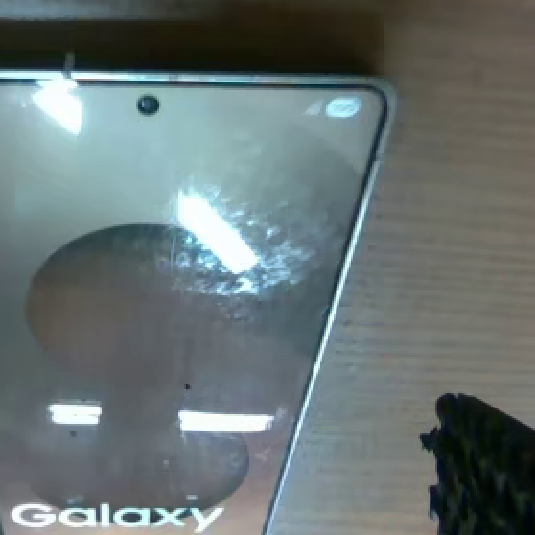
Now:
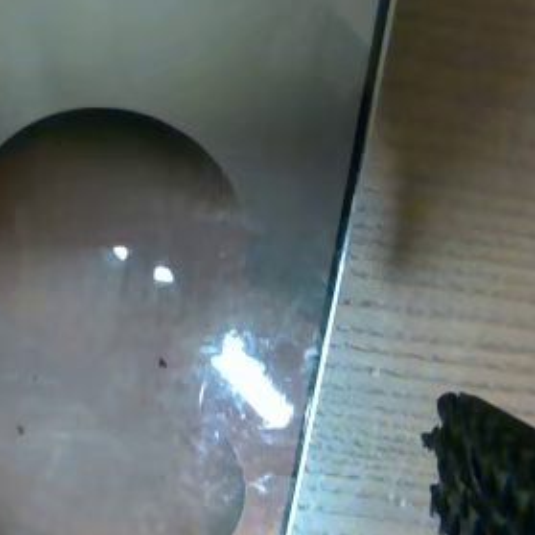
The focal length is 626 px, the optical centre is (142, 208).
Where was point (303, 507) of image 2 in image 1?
[297, 458]
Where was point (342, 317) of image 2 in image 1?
[330, 336]
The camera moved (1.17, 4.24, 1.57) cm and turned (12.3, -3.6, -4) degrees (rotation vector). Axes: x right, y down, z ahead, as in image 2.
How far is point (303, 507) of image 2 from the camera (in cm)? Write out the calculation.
In image 1: (297, 458)
Lens distortion: small
With the camera's turn undone = (297, 458) rotated by (-12.3, 3.6, 4) degrees = (336, 652)
Parallax in y = 652 − 507 = 145 px
Pixels from centre = 652 − 208 = 444 px
Depth = (focal length × move down − pixels from centre × move ahead) ÷ parallax = (626 × 4.24 − 444 × 1.57) ÷ 145 = (2654.24 − 697.08) ÷ 145 = 1957.16 ÷ 145 = 13.5 cm
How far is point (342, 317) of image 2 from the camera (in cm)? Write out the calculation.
In image 1: (330, 336)
Lens distortion: small
With the camera's turn undone = (330, 336) rotated by (-12.3, 3.6, 4) degrees = (374, 505)
Parallax in y = 505 − 317 = 188 px
Pixels from centre = 505 − 208 = 297 px
Depth = (focal length × move down − pixels from centre × move ahead) ÷ parallax = (626 × 4.24 − 297 × 1.57) ÷ 188 = (2654.24 − 466.29) ÷ 188 = 2187.95 ÷ 188 = 11.6 cm
